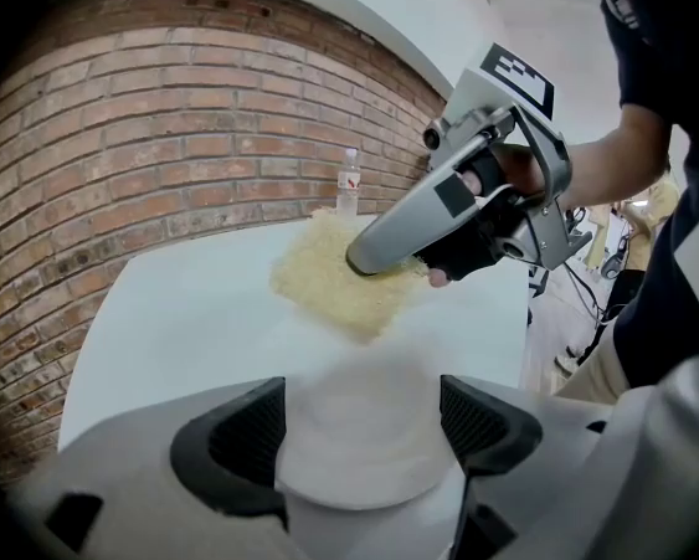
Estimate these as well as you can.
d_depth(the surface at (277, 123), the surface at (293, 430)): 32.5 cm.
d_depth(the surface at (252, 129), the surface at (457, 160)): 28.7 cm.
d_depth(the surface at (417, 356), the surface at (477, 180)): 3.9 cm.
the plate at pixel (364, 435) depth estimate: 8.7 cm.
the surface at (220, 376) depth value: 11.4 cm.
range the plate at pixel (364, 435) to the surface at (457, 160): 17.6 cm.
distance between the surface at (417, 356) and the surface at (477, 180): 14.0 cm.
